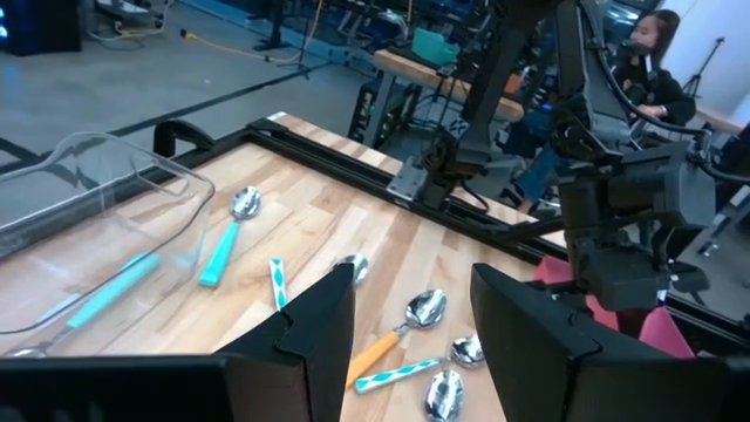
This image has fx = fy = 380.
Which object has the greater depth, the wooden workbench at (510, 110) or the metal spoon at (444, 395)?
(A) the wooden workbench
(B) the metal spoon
A
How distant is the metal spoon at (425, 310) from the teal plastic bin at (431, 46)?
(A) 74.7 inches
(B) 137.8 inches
A
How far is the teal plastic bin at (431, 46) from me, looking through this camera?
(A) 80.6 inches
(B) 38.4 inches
A
